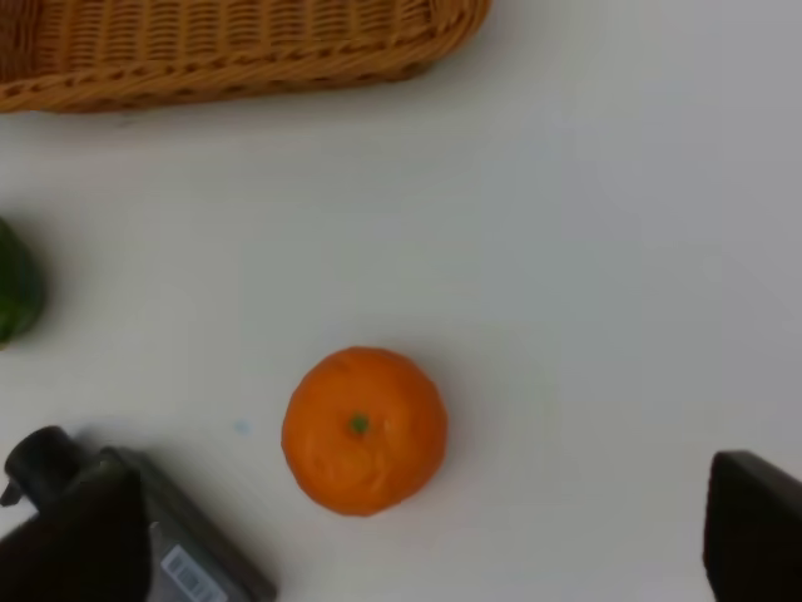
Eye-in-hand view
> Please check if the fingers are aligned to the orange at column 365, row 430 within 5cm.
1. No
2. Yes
1. No
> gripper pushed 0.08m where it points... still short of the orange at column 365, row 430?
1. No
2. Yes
2. Yes
